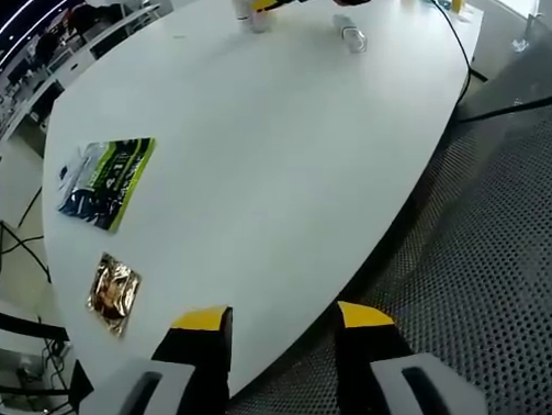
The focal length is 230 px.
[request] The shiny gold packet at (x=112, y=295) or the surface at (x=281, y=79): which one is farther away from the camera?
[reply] The surface at (x=281, y=79) is the farther one.
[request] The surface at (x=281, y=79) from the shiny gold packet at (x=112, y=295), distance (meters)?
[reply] roughly 0.294 m
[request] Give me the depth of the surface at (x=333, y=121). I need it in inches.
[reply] Roughly 8.1 in.
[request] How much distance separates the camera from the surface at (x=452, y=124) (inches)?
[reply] I'd estimate 7.7 in.
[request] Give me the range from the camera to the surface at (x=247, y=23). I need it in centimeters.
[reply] 32.9 cm or so.
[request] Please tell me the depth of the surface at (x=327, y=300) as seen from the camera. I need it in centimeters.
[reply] Around 13.8 cm.
